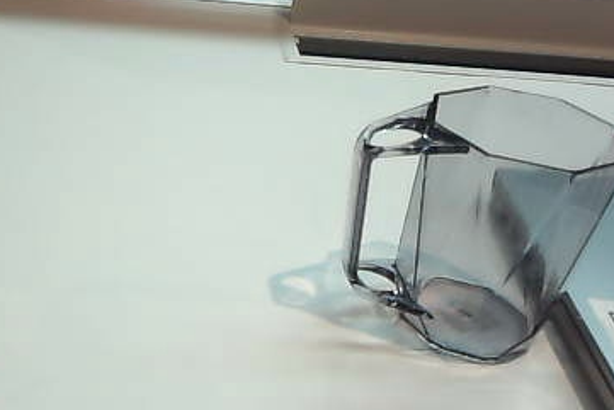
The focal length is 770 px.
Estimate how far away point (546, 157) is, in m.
0.341
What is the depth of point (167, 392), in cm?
31.3
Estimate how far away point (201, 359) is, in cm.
33.0
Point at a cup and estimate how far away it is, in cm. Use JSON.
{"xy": [519, 174], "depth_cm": 28.9}
